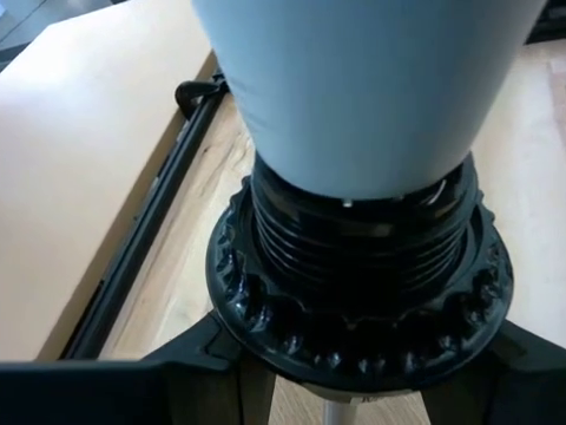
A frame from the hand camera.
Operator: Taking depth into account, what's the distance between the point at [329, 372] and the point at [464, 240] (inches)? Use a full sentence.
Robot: The real-world distance between the point at [329, 372] and the point at [464, 240] is approximately 1.4in.
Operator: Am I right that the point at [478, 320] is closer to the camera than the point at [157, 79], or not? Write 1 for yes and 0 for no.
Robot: 1
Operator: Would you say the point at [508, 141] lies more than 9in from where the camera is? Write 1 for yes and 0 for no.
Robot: 1
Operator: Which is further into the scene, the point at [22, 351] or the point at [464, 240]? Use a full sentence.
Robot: Comparing the point at [22, 351] with the point at [464, 240], the object at greater depth is the point at [22, 351].
